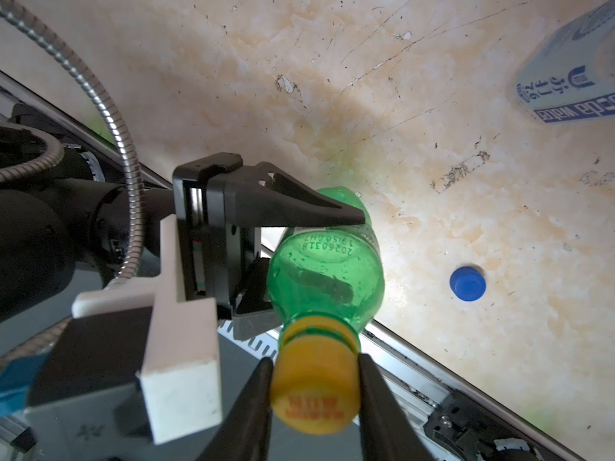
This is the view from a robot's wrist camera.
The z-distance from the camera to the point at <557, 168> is 9.3 in.
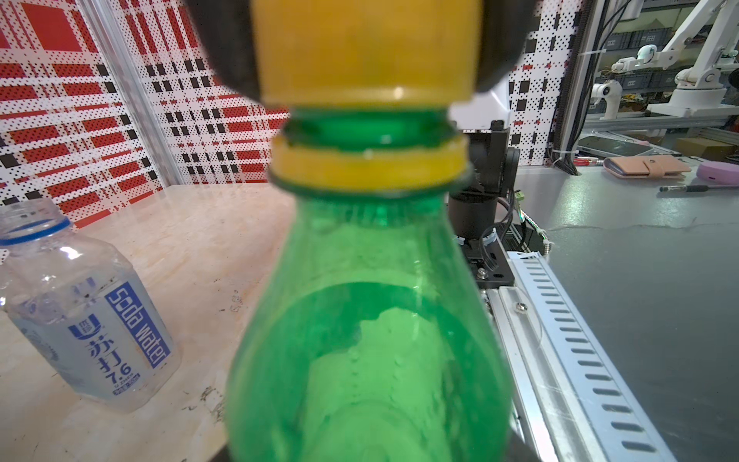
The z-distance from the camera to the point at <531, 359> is 8.9 in.
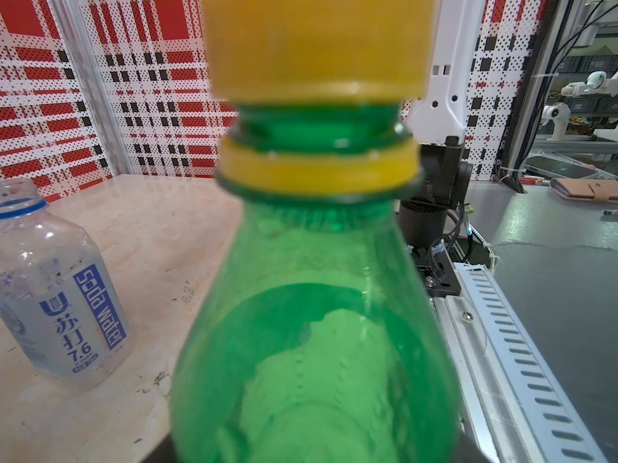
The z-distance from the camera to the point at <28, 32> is 22.0 in.
